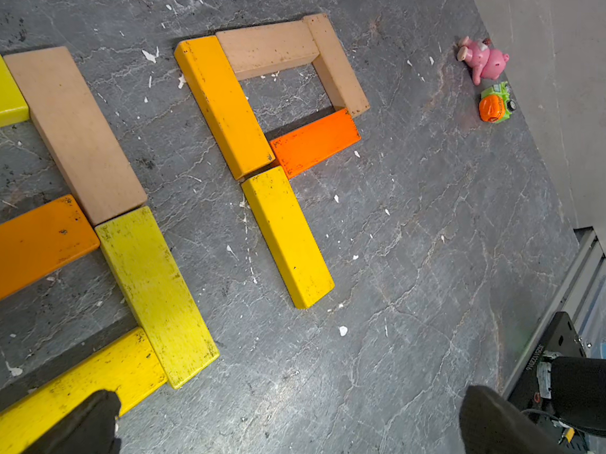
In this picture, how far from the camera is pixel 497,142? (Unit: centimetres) Roughly 47.4 cm.
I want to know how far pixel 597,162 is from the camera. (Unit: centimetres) I'd estimate 56.0 cm.
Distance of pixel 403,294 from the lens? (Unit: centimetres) Maybe 31.5 cm.
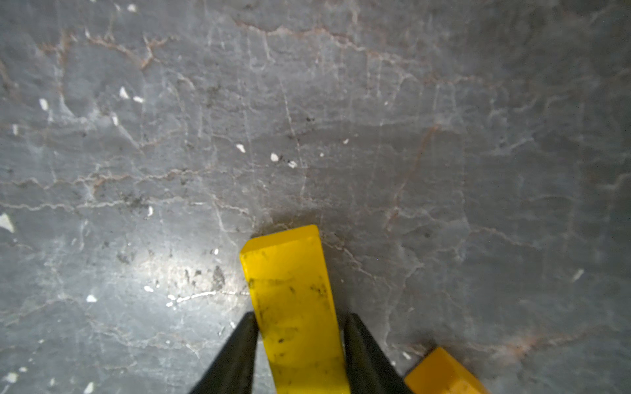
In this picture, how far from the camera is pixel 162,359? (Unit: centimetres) Roughly 10.5 cm.
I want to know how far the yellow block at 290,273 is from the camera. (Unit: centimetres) I'd estimate 7.8 cm.
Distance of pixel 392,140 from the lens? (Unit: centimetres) Maybe 8.8 cm.
